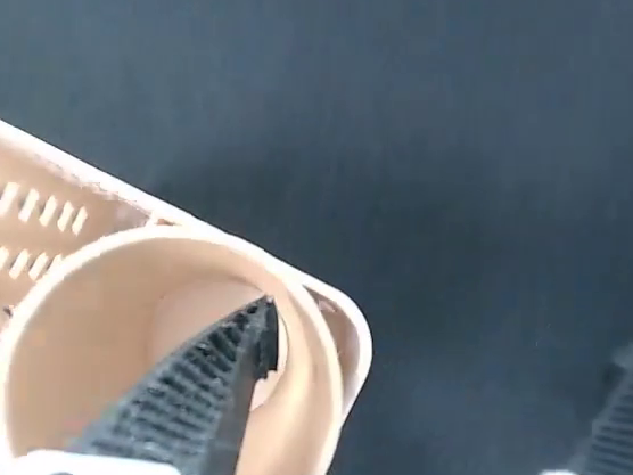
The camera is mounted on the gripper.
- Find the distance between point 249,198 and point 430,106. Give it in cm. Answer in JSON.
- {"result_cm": 11.7}
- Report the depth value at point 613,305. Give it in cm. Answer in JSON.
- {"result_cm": 30.4}
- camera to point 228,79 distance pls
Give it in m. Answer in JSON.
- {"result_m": 0.293}
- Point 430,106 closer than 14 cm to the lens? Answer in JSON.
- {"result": false}
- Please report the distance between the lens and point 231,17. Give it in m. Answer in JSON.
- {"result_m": 0.293}
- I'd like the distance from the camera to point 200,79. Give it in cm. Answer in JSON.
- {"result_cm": 29.2}
